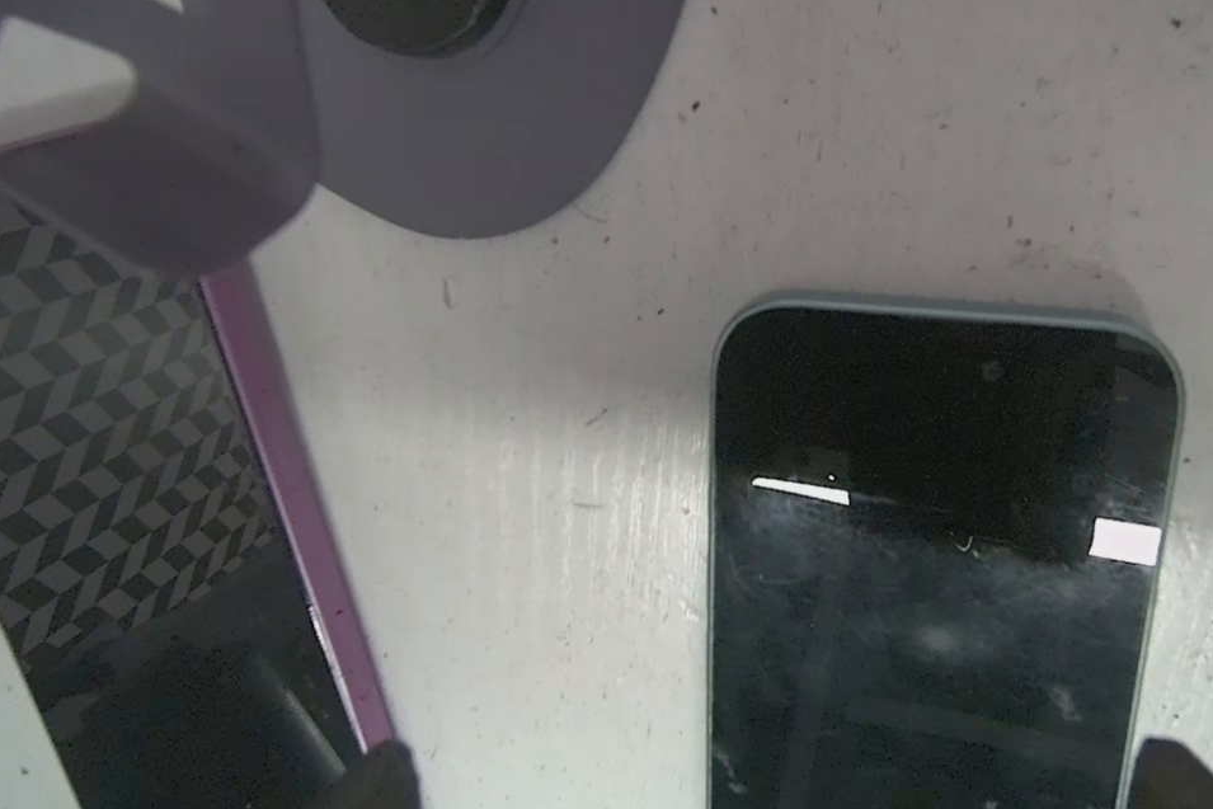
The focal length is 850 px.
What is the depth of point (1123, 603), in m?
0.142
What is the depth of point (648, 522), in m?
0.154
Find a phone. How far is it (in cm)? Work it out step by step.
Pixel: (943, 448)
Edge pixels: (711, 663), (1139, 667)
Apparent span = sqrt((1139 - 711)**2 + (667 - 663)**2) = 428 px
True span ~ 7.3 cm
Depth = focal length * true span / apparent span = 850 * 7.3 / 428 = 14.5 cm
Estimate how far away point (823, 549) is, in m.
0.147
